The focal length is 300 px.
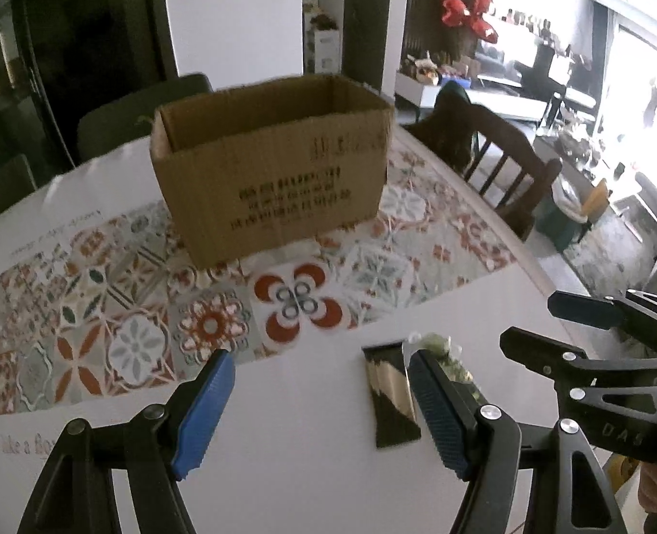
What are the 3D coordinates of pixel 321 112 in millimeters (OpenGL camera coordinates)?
(-9, 211, -366)

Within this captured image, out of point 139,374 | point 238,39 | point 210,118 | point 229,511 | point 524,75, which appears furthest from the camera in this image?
point 524,75

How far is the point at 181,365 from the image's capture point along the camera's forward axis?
0.802 ft

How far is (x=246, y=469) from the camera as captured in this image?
192 millimetres

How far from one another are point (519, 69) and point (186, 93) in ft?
11.58

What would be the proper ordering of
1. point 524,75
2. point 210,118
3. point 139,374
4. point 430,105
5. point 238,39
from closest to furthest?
1. point 139,374
2. point 210,118
3. point 238,39
4. point 430,105
5. point 524,75

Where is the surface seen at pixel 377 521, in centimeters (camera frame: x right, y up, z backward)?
(4.0, -20.0, -16.7)

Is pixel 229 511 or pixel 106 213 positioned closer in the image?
pixel 229 511

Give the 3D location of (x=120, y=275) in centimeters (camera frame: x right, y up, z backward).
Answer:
(-26.1, -0.8, -30.6)

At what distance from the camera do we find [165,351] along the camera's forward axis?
0.827ft

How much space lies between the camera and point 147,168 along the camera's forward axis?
45.7cm

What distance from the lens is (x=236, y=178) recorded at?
0.24 m

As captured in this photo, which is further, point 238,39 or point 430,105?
point 430,105

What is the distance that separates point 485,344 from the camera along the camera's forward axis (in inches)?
10.50

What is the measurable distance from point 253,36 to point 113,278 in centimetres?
125.9

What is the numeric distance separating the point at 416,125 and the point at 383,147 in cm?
45.0

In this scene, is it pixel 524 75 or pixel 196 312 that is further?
pixel 524 75

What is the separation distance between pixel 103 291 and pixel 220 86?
1228mm

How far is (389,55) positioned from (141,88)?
2.06 metres

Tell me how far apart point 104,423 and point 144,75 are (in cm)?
153.8

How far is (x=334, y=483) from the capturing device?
0.619 feet

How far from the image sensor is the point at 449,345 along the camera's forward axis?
251mm

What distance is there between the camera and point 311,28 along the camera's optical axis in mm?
2650
